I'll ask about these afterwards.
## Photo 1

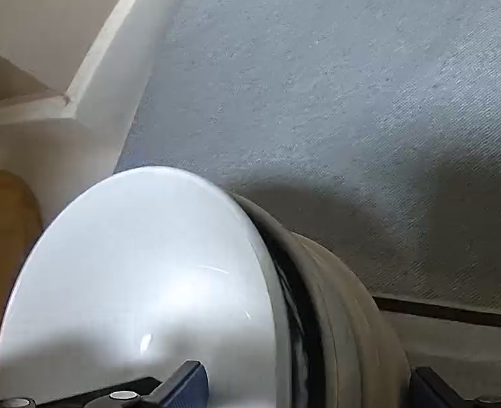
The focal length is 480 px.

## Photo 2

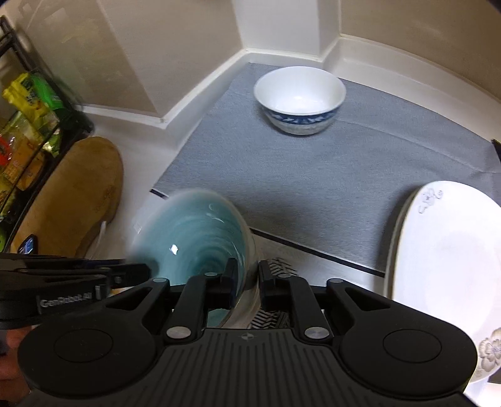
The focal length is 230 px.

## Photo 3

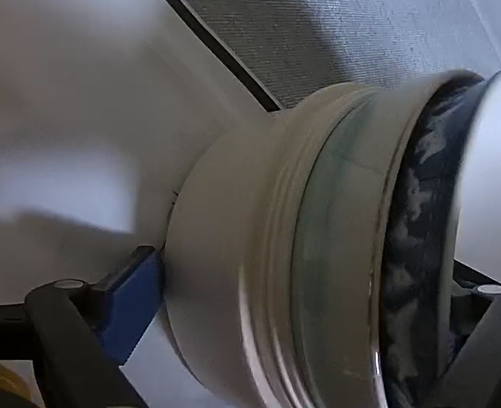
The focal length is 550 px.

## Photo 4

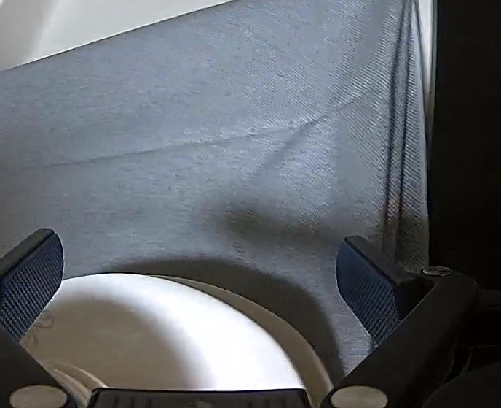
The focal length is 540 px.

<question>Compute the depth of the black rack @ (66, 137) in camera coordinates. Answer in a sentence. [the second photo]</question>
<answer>It's roughly 40.1 cm from the lens.</answer>
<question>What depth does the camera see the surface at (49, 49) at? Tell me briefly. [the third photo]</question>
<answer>Roughly 13.2 cm.</answer>
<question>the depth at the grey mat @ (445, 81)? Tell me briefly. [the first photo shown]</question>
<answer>About 20.5 cm.</answer>
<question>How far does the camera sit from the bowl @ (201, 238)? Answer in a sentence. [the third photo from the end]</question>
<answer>That's 17.7 cm.</answer>
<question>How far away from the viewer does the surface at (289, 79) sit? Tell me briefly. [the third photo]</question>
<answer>20.1 cm, roughly.</answer>
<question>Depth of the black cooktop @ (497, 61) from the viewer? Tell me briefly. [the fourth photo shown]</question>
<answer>Around 21.5 cm.</answer>
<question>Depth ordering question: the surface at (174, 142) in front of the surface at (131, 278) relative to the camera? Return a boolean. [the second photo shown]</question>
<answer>false</answer>
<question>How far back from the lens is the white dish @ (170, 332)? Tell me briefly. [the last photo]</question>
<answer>Around 22.7 cm.</answer>
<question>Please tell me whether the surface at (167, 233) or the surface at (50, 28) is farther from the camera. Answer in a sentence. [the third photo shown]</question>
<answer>That's the surface at (167, 233).</answer>
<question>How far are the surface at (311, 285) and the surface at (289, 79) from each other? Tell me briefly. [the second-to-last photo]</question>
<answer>approx 10.2 cm</answer>
